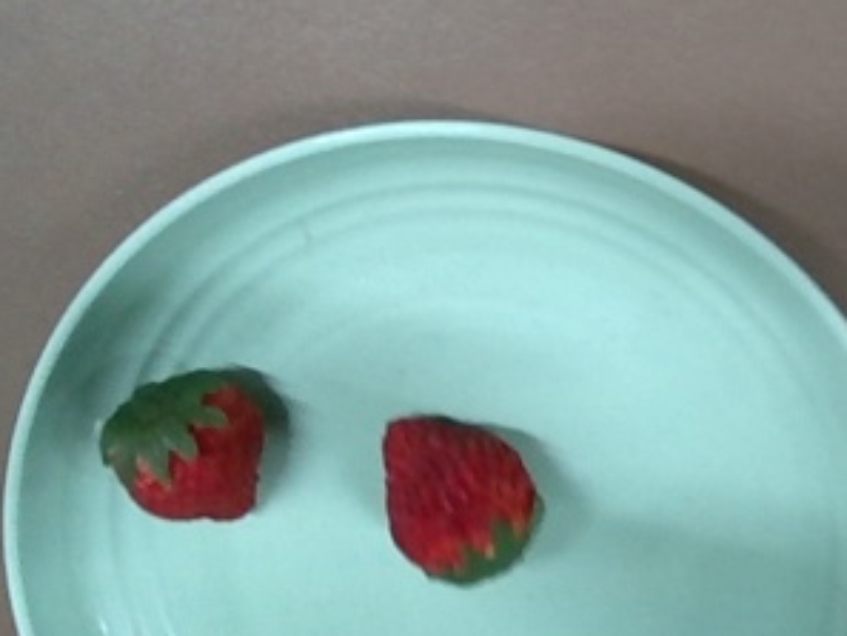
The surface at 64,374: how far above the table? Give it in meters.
about 0.023 meters
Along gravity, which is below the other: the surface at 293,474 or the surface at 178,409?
the surface at 293,474
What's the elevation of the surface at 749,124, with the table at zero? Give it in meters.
about 0.000 meters
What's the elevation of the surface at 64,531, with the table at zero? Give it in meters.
about 0.018 meters
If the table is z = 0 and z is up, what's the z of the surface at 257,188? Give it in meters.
about 0.022 meters
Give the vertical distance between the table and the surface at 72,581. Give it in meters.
about 0.018 meters
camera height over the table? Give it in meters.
about 0.236 meters
